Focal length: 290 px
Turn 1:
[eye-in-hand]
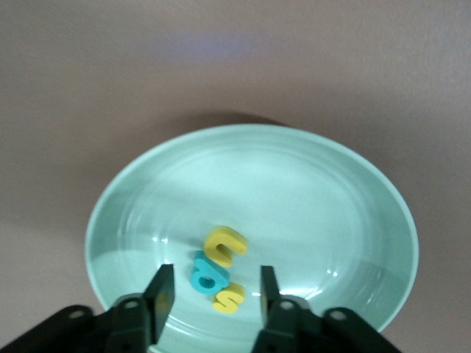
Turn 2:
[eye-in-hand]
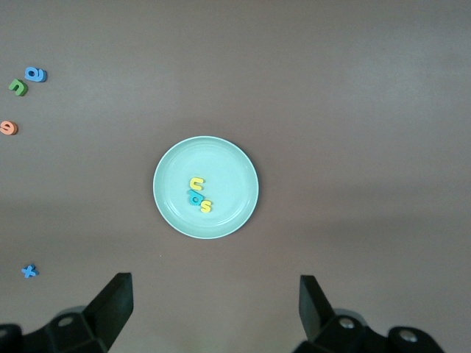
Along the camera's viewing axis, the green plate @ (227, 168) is 0.548 meters out.
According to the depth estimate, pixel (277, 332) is 0.616 meters from the camera.
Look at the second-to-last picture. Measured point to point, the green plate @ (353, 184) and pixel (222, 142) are 0.077 meters apart.
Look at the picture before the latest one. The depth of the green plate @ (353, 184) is 0.160 meters.
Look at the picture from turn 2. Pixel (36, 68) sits 0.524 meters from the camera.
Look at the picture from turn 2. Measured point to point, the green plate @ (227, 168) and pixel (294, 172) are 0.130 meters apart.
